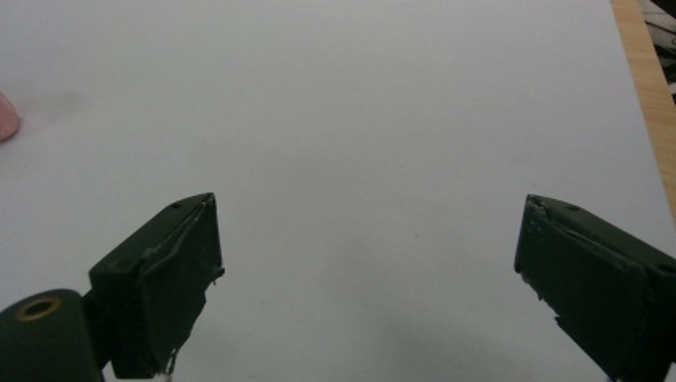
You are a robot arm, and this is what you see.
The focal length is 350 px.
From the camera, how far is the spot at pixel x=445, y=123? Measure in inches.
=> Roughly 8.0 in from the viewpoint.
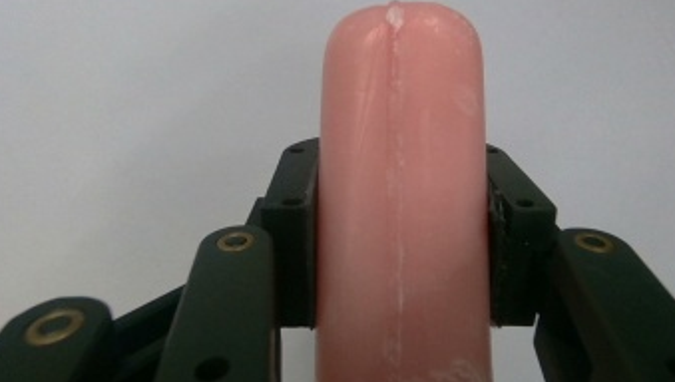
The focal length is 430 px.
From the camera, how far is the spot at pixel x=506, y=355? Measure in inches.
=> Roughly 6.8 in from the viewpoint.
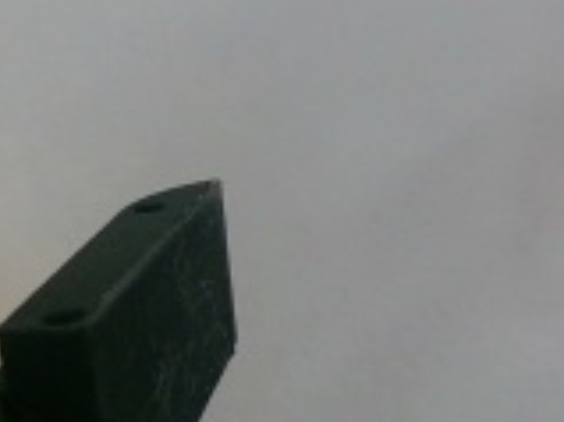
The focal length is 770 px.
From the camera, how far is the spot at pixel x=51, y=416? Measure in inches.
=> Roughly 3.1 in from the viewpoint.
